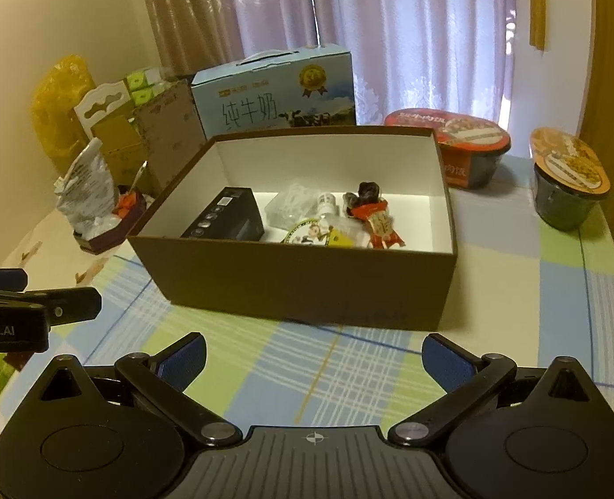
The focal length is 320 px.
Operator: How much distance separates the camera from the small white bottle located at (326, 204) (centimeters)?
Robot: The small white bottle located at (326, 204) sits about 46 centimetres away.
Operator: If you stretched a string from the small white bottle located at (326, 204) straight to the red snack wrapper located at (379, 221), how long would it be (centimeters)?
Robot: Best guess: 9 centimetres.
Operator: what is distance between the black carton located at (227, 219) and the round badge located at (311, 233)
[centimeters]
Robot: Estimated: 10 centimetres.
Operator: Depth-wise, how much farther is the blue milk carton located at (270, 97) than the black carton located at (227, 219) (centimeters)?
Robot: Around 11 centimetres, I think.
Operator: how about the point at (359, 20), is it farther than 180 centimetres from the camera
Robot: No.
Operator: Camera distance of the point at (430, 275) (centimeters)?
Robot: 26 centimetres.
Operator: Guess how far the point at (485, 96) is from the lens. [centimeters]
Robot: The depth is 109 centimetres.
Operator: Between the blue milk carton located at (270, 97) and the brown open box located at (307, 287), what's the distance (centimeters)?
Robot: ~35 centimetres
